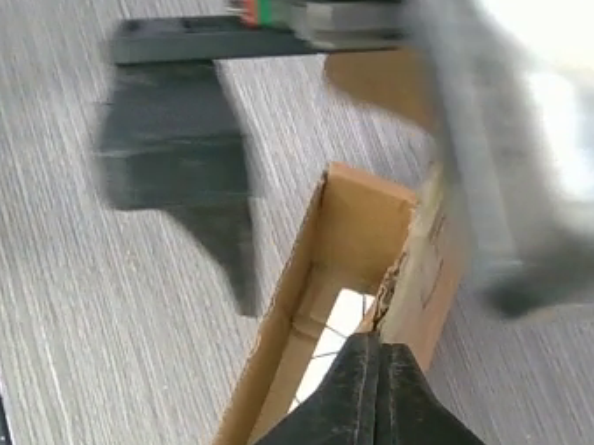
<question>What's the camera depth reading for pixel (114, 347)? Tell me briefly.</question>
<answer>The distance from the camera to pixel (114, 347) is 0.371 metres.</answer>
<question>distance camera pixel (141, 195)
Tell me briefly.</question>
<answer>The z-distance from the camera to pixel (141, 195) is 0.104 metres.</answer>
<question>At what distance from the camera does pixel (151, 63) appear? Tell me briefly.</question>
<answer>The camera's distance to pixel (151, 63) comes out to 0.145 metres.</answer>
